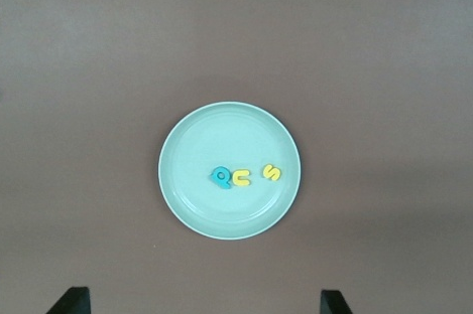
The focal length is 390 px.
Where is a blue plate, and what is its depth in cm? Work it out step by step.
Position in the image: (226, 140)
Edge pixels: (158, 170), (300, 170)
Size in the image = 300 - 158 = 142 px
Real size ~ 19.8 cm
Depth = focal length * real size / size in the image = 390 * 19.8 / 142 = 54.4 cm
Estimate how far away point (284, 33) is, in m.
0.534
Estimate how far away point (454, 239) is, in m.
0.587
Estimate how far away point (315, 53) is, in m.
0.538
